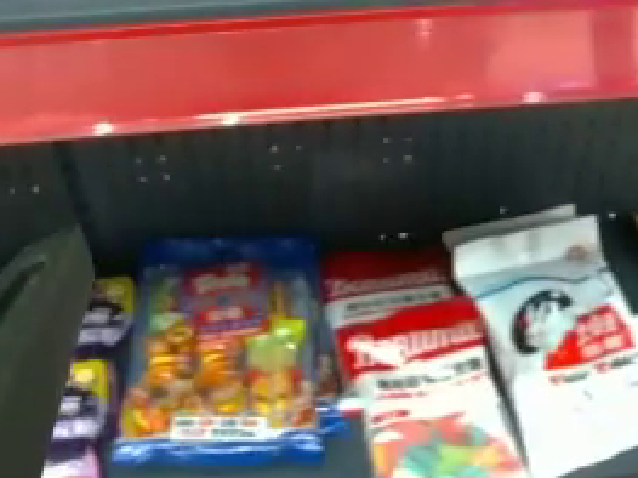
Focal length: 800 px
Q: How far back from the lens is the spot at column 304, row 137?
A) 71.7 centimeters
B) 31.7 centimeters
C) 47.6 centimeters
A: A
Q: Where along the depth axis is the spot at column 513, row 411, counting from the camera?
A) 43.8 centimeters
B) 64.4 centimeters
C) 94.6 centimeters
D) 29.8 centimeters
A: B
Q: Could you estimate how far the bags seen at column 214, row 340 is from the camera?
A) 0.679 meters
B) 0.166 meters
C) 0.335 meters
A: A
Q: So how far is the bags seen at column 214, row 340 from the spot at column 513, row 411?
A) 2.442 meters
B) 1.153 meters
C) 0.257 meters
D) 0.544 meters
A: C
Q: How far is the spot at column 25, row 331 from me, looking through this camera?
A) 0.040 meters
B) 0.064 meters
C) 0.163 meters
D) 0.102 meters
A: D
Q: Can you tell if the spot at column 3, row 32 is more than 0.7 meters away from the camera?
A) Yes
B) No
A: B
